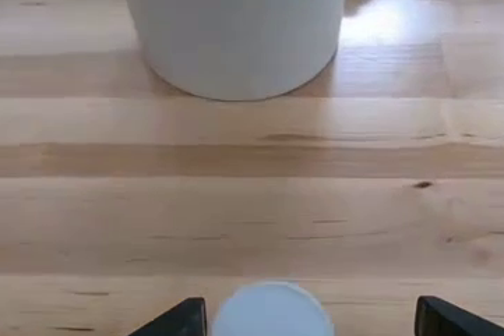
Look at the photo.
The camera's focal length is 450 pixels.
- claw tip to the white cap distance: 1.5 centimeters
